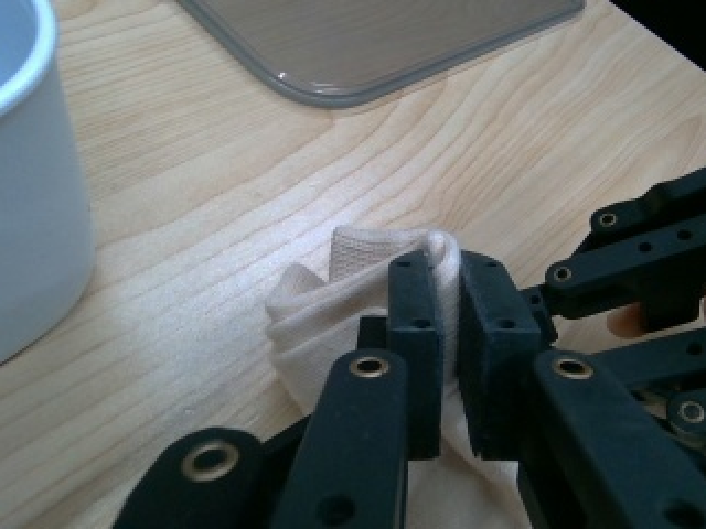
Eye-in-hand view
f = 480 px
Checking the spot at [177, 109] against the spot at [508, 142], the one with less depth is the spot at [177, 109].
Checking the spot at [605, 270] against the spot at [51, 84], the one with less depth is the spot at [51, 84].
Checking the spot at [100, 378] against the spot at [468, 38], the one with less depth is the spot at [100, 378].
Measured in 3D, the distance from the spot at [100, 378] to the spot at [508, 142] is 0.206 meters.
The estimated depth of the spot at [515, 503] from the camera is 0.140 meters.
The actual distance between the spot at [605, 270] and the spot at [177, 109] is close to 0.167 meters.
